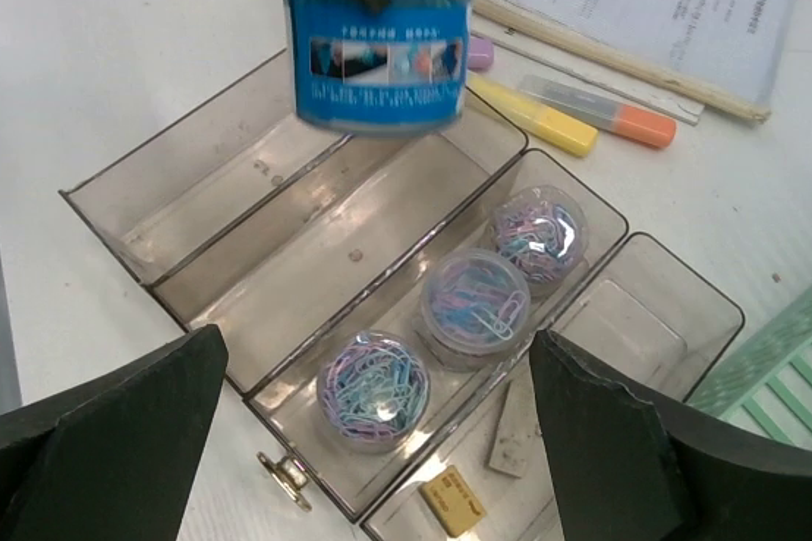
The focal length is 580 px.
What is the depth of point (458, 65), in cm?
18.5
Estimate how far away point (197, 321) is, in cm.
35.7
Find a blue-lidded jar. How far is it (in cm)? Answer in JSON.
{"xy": [381, 74], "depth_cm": 17.7}
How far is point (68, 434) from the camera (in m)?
0.081
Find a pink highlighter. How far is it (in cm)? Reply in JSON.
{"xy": [485, 52], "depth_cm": 43.2}
